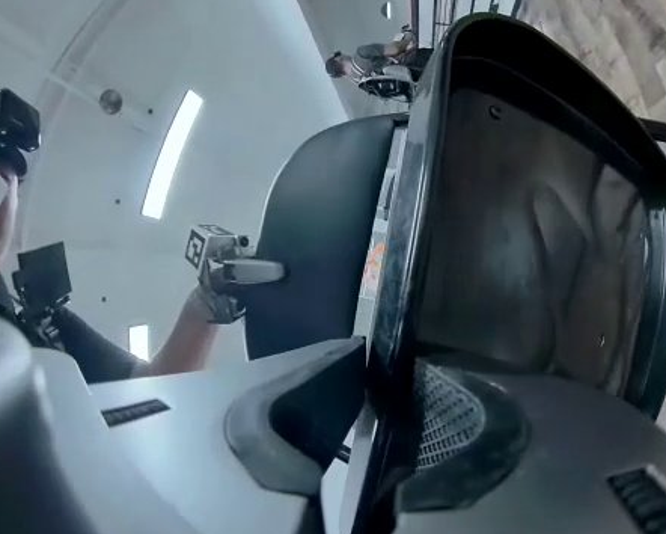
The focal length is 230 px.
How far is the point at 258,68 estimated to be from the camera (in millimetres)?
2724

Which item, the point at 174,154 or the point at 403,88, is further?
the point at 174,154

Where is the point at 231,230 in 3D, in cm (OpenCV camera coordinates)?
(-176.4, -58.9, 385.3)

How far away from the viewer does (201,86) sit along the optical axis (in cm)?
229.5

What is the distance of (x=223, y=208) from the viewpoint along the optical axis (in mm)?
3558

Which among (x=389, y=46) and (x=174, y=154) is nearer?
(x=389, y=46)

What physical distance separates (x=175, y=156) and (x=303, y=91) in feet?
7.816

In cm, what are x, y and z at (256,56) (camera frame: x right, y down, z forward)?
(-129.1, -297.1, 249.9)

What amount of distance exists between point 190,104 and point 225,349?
4099 mm

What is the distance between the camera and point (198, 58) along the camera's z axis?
2.023 meters

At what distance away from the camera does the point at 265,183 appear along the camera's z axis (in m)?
4.273

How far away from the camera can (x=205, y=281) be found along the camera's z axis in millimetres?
347

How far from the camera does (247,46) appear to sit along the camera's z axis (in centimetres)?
230.0

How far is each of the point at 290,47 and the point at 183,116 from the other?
5.505 ft

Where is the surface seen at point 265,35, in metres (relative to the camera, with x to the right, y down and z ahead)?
(-1.008, -2.771, 1.978)

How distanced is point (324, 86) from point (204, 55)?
69.18 inches

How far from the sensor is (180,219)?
113.99 inches

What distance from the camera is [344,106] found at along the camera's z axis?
319.9 centimetres

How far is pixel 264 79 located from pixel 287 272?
13.522 ft

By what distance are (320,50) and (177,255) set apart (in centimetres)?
329.5
